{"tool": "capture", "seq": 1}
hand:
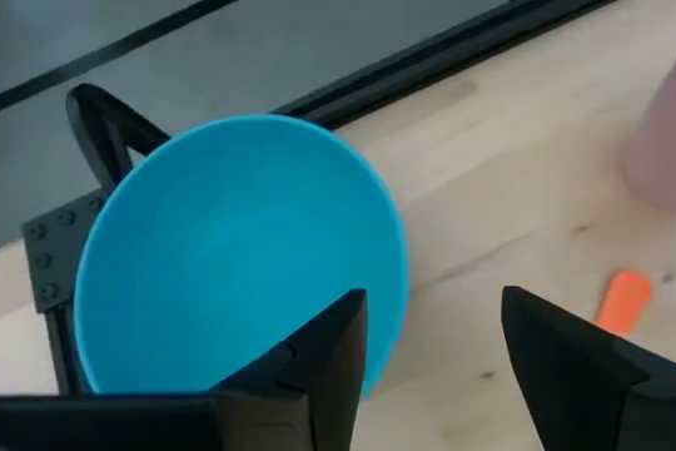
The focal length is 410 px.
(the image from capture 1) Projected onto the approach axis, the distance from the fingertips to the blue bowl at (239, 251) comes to 0.122 m.
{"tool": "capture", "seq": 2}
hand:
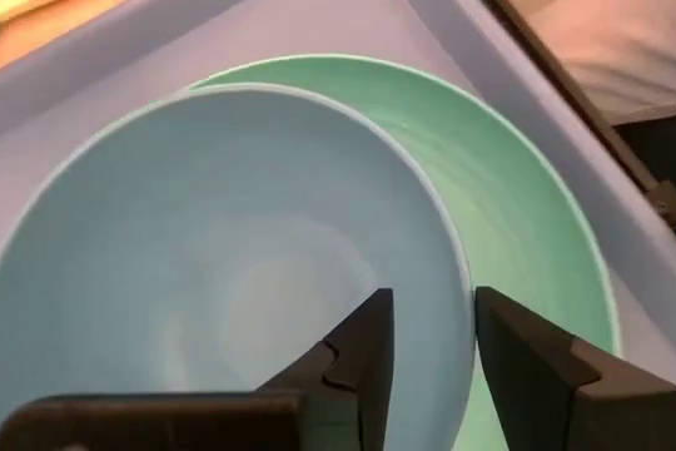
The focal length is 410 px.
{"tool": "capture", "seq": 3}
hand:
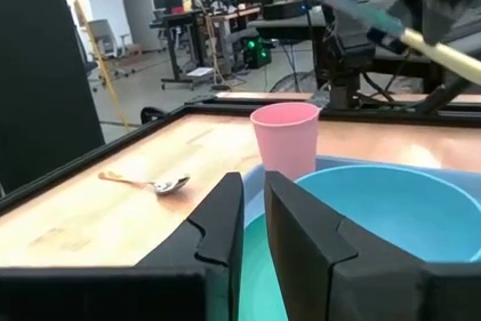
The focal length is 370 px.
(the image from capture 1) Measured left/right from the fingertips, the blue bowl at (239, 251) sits 0.100 m left.
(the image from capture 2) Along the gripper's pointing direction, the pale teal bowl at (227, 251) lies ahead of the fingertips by 0.037 m.
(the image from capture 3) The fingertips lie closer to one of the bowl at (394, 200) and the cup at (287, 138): the bowl.
